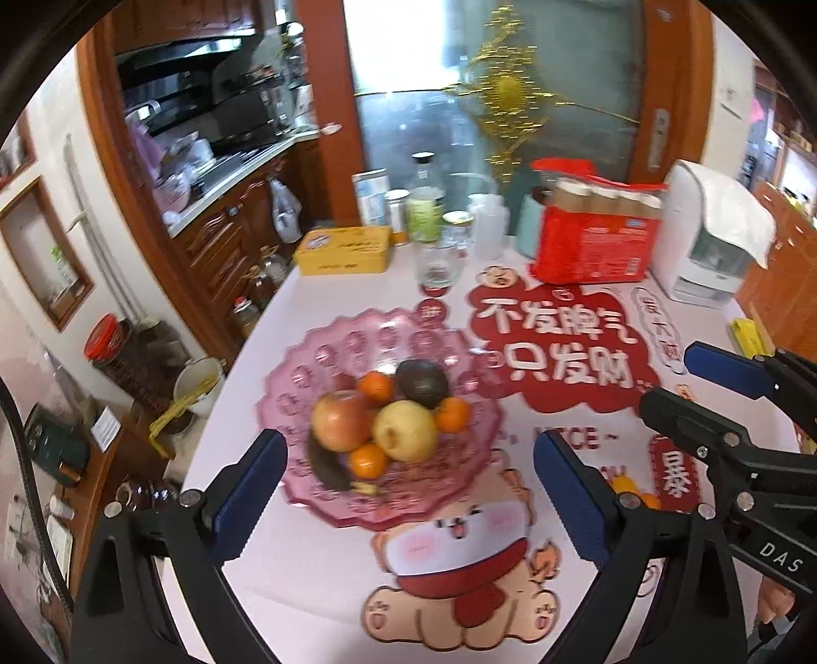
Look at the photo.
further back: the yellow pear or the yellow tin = yellow tin
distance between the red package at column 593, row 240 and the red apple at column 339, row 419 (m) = 0.492
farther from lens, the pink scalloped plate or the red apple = pink scalloped plate
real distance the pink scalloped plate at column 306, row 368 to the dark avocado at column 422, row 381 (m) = 0.154
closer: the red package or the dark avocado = dark avocado
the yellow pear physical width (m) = 0.070
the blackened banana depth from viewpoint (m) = 0.302
